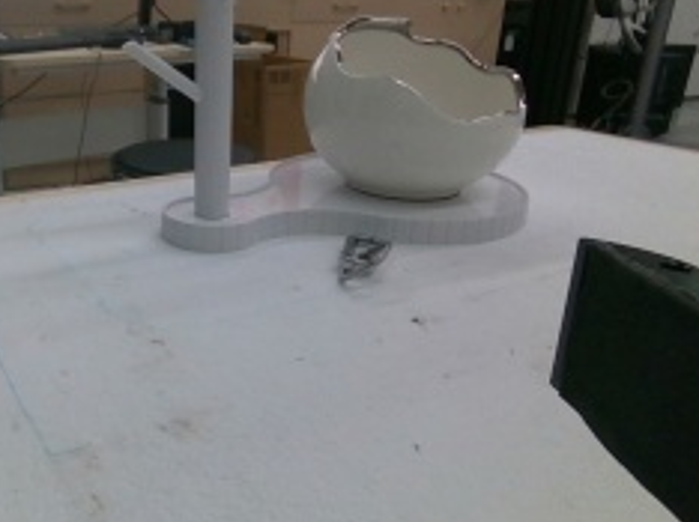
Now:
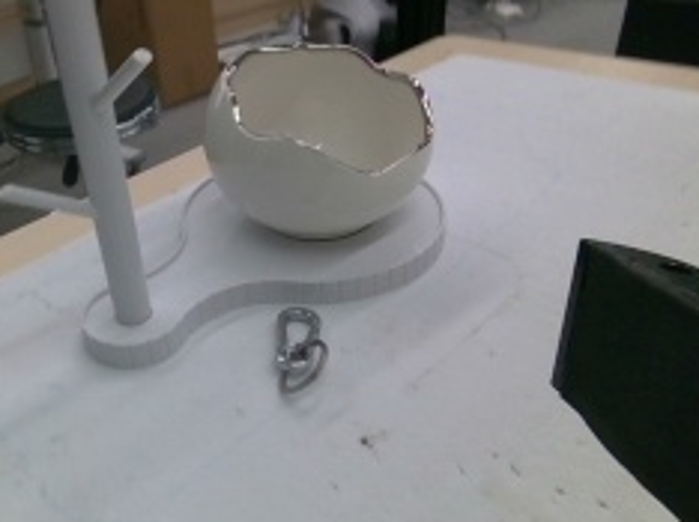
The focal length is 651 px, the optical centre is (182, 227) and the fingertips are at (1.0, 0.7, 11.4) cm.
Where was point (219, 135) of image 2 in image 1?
[320, 84]
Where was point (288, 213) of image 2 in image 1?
[373, 159]
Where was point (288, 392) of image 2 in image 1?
[347, 283]
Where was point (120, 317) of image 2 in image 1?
[199, 210]
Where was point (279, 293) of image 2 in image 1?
[353, 226]
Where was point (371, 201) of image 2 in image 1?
[455, 158]
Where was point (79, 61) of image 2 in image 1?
out of view
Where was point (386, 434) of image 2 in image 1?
[439, 319]
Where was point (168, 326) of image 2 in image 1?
[243, 220]
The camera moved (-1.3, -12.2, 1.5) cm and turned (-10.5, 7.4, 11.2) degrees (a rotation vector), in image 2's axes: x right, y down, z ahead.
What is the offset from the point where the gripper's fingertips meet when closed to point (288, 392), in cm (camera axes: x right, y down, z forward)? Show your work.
Match in image 1: (347, 283)
Lens distortion: small
Corrected for the turn = (347, 283) rotated by (10.5, -7.4, -11.2) degrees = (257, 140)
Shift in y = 140 - 392 = -252 px
Pixels from centre = 140 - 227 = -87 px
Depth = (focal length × move down - pixels from centre × move ahead) / shift = (651 × (-12.2) - (-87) × 1.5) / (-252) = (-7942.2 - (-130.5)) / (-252) = -7811.7 / (-252) = 31.0 cm
Right of the camera = (x - centre x) × depth / focal length = (288 - 182) × 31.0 / 651 = 5.0 cm
Down from the camera = (y - centre y) × depth / focal length = (392 - 227) × 31.0 / 651 = 7.9 cm
Offset = (right, down, depth) - fingertips = (5.0, 7.9, 31.0) - (1.0, 0.7, 11.4) = (4.0, 7.2, 19.6) cm
Is that point where the fingertips would close? no
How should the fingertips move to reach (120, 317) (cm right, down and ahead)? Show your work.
Match in image 1: (199, 210)
Lens distortion: small
Corrected for the turn = (199, 210) rotated by (10.5, -7.4, -11.2) degrees = (99, 94)
Shift in y = 94 - 317 = -223 px
Pixels from centre = 94 - 227 = -133 px
Depth = (focal length × move down - pixels from centre × move ahead) / shift = (651 × (-12.2) - (-133) × 1.5) / (-223) = (-7942.2 - (-199.5)) / (-223) = -7742.7 / (-223) = 34.7 cm
Right of the camera = (x - centre x) × depth / focal length = (120 - 182) × 34.7 / 651 = -3.3 cm
Down from the camera = (y - centre y) × depth / focal length = (317 - 227) × 34.7 / 651 = 4.8 cm
Offset = (right, down, depth) - fingertips = (-3.3, 4.8, 34.7) - (1.0, 0.7, 11.4) = (-4.3, 4.1, 23.3) cm
Is that point where the fingertips would close? no
